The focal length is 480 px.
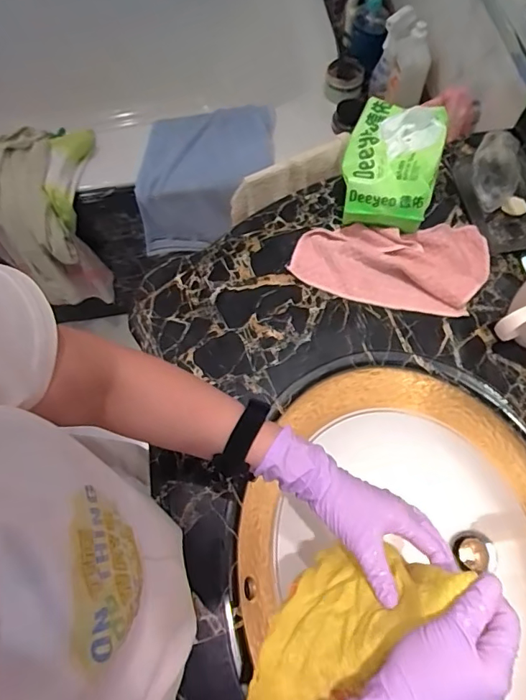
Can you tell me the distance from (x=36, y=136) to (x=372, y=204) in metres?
0.921

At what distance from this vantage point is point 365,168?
604 mm

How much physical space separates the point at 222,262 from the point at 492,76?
0.630m

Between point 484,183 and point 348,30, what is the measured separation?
2.471 feet

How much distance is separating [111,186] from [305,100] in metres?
0.499

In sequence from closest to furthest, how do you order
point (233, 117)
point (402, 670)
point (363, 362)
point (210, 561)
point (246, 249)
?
point (402, 670) < point (210, 561) < point (363, 362) < point (246, 249) < point (233, 117)

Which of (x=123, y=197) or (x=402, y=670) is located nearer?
(x=402, y=670)

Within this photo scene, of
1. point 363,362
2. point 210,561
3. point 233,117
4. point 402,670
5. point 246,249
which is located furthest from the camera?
point 233,117

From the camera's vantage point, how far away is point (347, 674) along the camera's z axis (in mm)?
366

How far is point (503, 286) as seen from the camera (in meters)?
0.637

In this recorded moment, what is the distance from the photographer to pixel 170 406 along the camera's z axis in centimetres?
42.4

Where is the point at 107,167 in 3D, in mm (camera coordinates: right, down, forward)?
(-352, -414, 1073)

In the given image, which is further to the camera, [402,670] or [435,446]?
[435,446]

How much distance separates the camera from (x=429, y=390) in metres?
0.630

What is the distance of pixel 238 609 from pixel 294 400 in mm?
239

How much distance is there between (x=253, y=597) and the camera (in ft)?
1.800

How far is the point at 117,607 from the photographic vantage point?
0.286 m

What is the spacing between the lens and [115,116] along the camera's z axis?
173.2cm

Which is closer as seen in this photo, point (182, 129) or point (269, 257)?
point (269, 257)

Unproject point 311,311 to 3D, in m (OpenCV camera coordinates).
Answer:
(0.064, -0.050, 0.627)

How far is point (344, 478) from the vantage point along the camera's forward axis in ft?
1.473

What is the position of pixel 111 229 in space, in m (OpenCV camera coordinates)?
(-0.387, -0.310, 1.214)

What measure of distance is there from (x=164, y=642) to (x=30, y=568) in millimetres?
191
